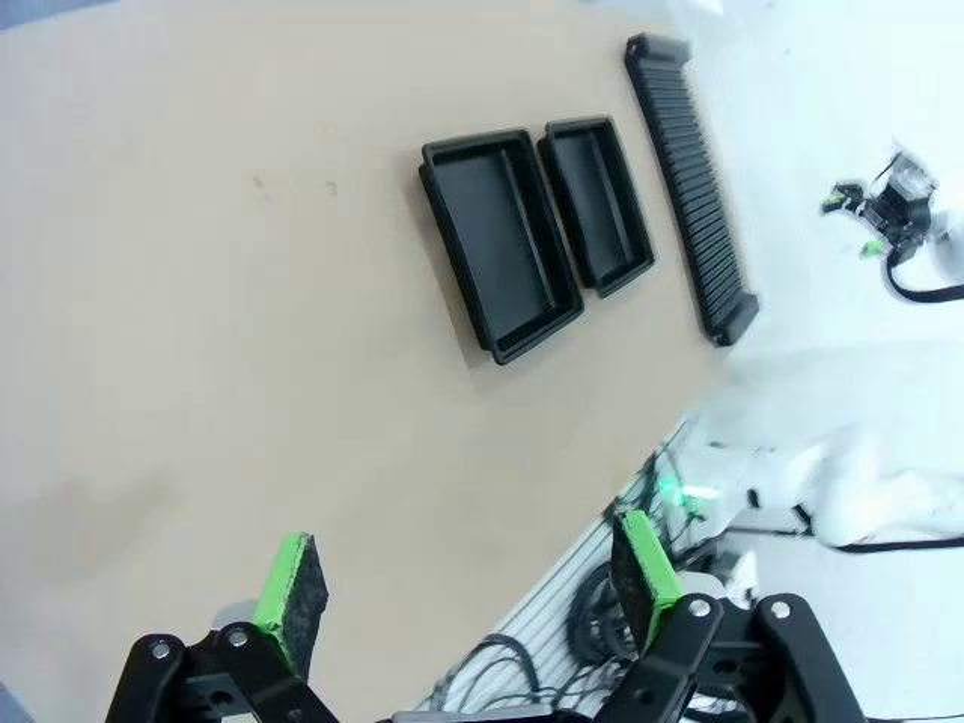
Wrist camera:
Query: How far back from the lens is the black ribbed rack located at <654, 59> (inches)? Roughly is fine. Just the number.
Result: 27
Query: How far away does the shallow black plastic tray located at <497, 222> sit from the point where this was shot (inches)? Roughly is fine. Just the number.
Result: 19
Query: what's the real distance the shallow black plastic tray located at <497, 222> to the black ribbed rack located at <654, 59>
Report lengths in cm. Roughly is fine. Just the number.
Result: 46
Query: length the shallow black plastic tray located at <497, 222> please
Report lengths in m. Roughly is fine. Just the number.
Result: 0.19
